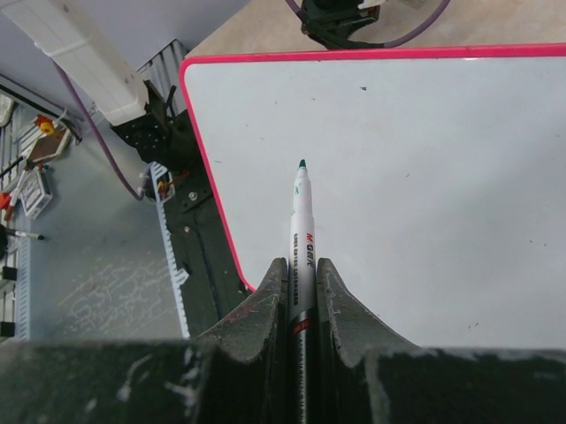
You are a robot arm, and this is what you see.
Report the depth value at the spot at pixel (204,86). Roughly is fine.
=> 346 millimetres
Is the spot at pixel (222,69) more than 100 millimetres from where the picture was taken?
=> Yep
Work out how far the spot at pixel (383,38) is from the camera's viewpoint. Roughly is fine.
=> 538 millimetres
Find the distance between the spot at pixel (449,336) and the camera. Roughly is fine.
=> 296 millimetres
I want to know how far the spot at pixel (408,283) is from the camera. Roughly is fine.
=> 297 millimetres
